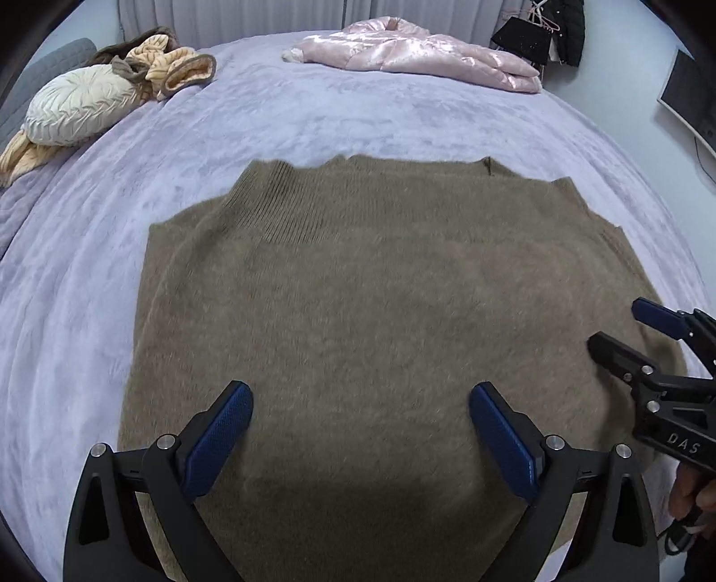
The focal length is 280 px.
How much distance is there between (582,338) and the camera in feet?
0.44

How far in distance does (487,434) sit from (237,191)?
0.21m

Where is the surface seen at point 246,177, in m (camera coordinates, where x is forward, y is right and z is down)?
(0.174, -0.083, -0.094)

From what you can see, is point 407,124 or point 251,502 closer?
point 251,502

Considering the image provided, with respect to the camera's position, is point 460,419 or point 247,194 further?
point 247,194

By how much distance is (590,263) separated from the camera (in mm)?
174

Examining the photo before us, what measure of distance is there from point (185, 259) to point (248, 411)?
10.9 cm

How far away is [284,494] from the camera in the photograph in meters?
0.09

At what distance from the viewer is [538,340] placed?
133 mm

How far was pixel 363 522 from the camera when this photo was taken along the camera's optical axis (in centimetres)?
8.7

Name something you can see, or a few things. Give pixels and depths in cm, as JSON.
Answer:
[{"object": "bed", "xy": [358, 117], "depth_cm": 25.7}, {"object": "sweater", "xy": [381, 323], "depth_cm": 14.0}]

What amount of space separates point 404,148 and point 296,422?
24.4 centimetres

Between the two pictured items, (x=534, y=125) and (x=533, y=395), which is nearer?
(x=533, y=395)

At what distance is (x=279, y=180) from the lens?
0.18 metres

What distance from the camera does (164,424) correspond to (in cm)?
10.2

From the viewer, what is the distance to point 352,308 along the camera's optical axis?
144 millimetres

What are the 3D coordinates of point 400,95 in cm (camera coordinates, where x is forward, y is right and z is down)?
(30.1, 5.5, -29.5)

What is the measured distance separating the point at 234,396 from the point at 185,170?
9.32 inches
